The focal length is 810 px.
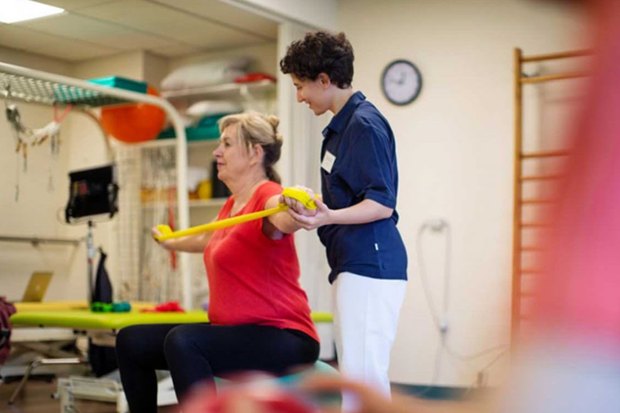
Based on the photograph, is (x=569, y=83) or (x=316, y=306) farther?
(x=316, y=306)

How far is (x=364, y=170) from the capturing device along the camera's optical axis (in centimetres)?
203

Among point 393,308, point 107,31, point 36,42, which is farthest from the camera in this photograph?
point 107,31

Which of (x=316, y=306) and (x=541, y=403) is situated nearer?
(x=541, y=403)

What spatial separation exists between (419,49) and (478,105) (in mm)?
550

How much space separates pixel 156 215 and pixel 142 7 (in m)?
1.83

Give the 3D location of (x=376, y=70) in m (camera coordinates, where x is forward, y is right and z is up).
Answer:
(5.34, 0.44, 0.90)

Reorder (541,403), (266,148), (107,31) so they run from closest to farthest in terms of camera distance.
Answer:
1. (541,403)
2. (266,148)
3. (107,31)

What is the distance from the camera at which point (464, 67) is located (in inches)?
199

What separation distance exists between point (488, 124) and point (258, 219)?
9.80 feet

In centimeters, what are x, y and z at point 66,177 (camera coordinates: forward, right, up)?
(438, -133, 16)

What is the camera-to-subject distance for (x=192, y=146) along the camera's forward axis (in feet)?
20.0

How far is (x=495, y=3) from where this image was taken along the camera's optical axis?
495 cm

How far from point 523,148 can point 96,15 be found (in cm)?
248

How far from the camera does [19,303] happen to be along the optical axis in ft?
14.2

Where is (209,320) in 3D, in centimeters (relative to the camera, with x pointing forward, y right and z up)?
(246, -31, -35)

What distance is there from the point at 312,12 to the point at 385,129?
3319 millimetres

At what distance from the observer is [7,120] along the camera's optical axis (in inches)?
149

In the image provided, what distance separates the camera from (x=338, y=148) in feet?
7.02

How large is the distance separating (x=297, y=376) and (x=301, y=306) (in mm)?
289

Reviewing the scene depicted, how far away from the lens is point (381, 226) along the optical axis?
2065 millimetres

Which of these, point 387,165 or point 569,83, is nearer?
point 569,83

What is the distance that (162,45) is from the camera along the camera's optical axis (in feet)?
18.1
